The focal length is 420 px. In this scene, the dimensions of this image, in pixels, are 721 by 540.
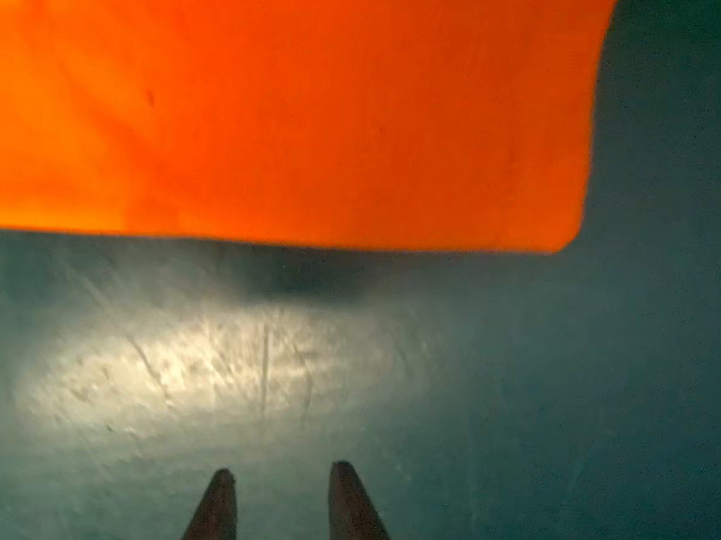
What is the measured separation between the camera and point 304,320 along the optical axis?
133 millimetres

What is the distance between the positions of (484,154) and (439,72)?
0.025 m

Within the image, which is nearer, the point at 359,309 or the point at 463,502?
the point at 359,309

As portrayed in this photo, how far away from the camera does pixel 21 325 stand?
0.370 feet

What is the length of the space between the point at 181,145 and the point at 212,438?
0.093m

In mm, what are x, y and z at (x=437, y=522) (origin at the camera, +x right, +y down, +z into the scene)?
(27, 88, 167)

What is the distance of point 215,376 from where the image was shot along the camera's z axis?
0.433 ft

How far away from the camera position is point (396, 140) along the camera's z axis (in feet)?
0.400

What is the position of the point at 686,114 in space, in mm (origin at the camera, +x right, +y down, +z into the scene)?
(90, -41, 140)

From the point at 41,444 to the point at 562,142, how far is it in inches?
7.47

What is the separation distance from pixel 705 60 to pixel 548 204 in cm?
5.3

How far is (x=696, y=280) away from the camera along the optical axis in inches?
6.17

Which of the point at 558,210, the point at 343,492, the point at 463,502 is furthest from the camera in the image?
the point at 463,502

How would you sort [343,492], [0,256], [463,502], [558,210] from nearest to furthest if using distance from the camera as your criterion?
[343,492] → [0,256] → [558,210] → [463,502]

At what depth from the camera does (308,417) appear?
5.64 inches

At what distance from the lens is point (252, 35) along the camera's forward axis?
105 millimetres

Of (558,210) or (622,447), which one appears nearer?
(558,210)

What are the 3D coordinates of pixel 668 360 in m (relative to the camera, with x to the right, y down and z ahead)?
(0.099, 0.028, 0.164)

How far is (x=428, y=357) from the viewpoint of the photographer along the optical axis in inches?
5.74

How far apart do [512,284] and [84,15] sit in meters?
0.143

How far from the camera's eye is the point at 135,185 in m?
0.109

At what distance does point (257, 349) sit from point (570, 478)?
12.3 cm
